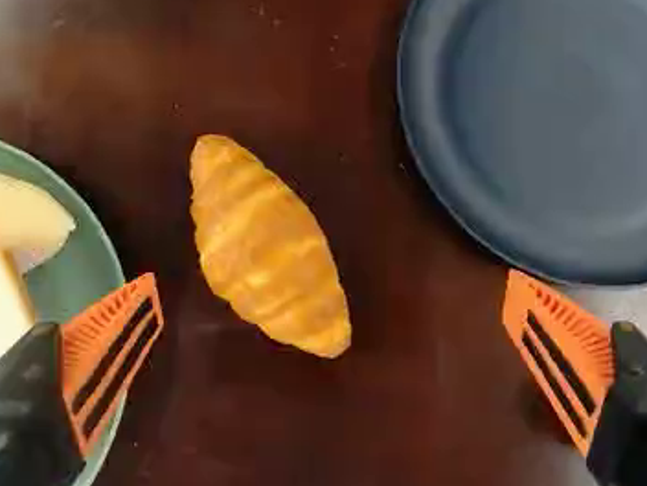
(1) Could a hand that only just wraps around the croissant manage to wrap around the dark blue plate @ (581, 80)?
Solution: No
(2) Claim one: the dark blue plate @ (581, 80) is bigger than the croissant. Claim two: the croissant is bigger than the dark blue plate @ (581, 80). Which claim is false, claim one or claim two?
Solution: Claim two
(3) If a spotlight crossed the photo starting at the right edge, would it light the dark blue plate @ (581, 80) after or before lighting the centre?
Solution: Before
